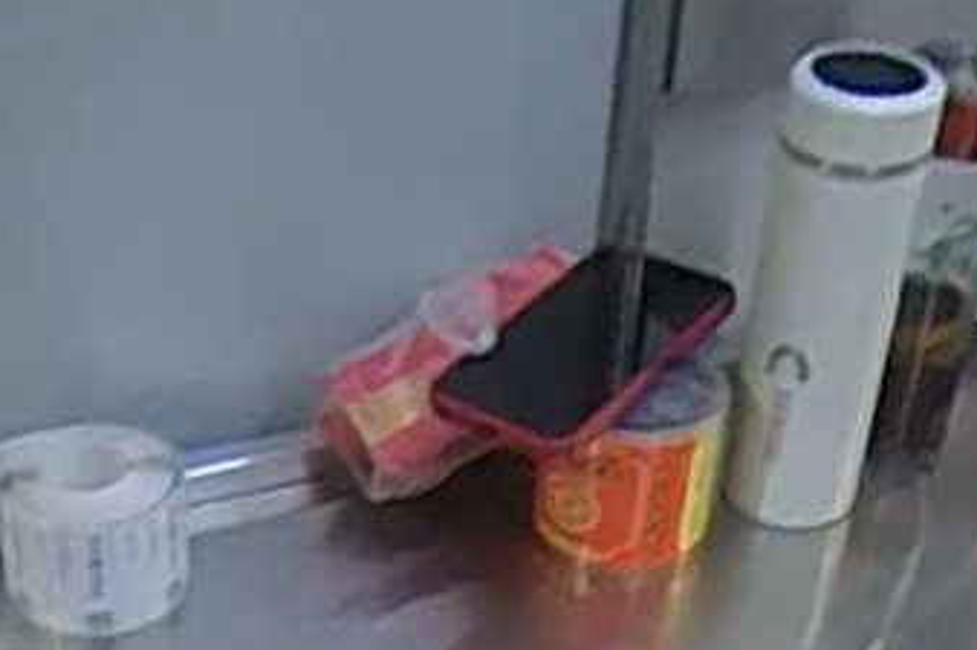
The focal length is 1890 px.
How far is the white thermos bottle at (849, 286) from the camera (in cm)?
88.8
